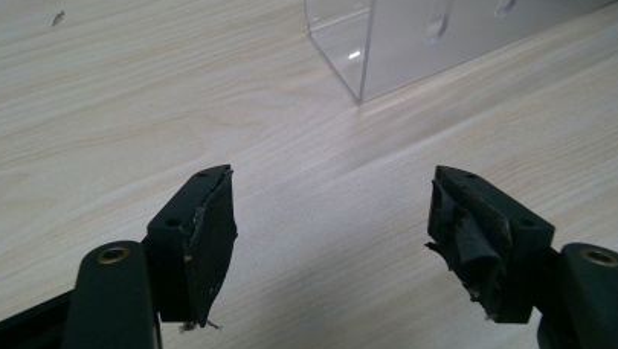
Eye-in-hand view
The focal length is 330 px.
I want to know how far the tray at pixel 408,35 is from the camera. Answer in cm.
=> 15.5 centimeters.
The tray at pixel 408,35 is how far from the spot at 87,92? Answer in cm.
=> 19.3 centimeters.
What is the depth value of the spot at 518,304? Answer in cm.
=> 7.1 centimeters.
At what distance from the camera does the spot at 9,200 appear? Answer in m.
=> 0.171 meters.
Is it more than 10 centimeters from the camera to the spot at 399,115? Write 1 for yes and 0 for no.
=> 1
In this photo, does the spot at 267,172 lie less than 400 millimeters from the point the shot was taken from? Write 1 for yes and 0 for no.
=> 1
